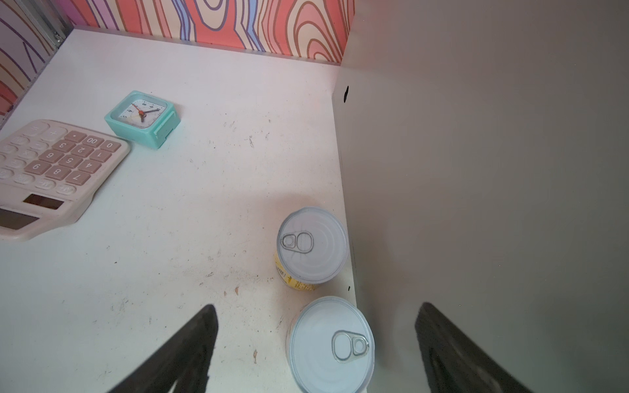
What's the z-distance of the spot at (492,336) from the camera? The depth is 0.103 m.
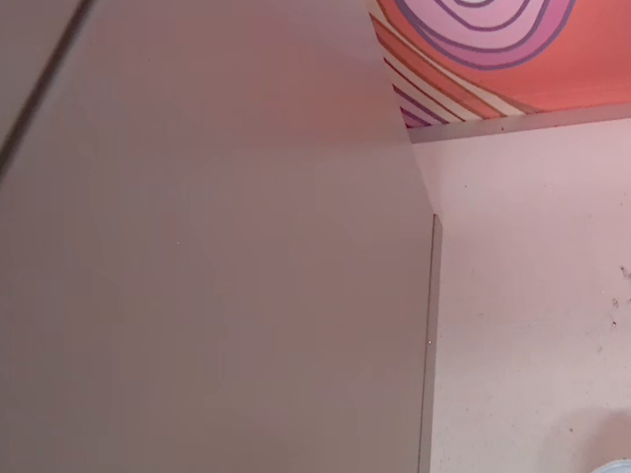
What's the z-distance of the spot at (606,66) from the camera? The depth is 0.498 m.
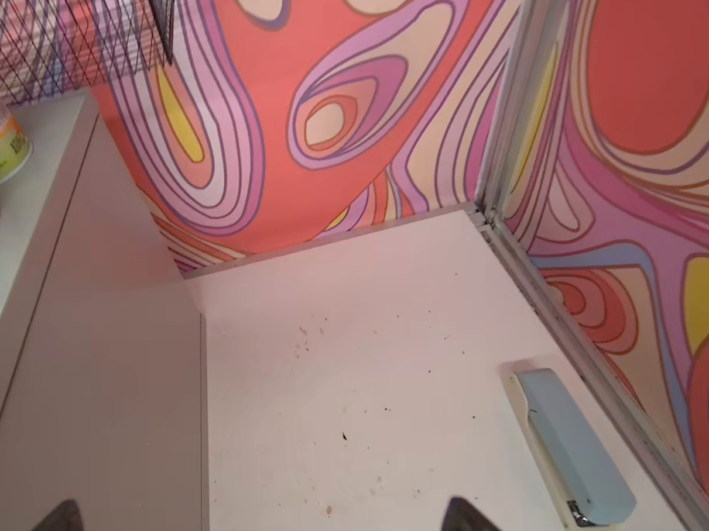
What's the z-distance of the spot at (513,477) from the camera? The depth is 0.454 m.
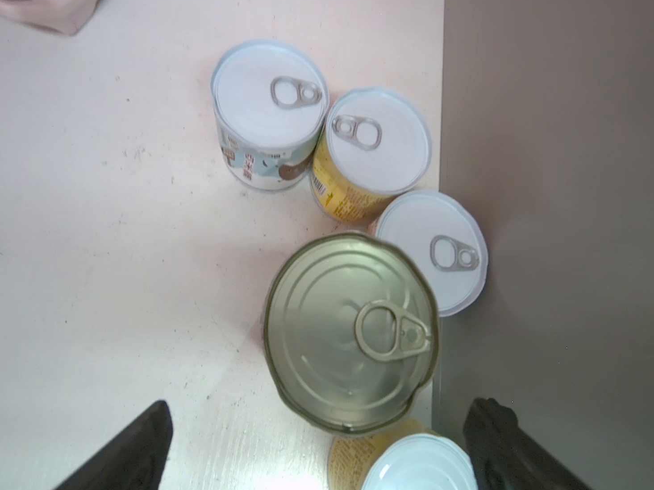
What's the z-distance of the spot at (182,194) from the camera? The depth is 0.224 m.
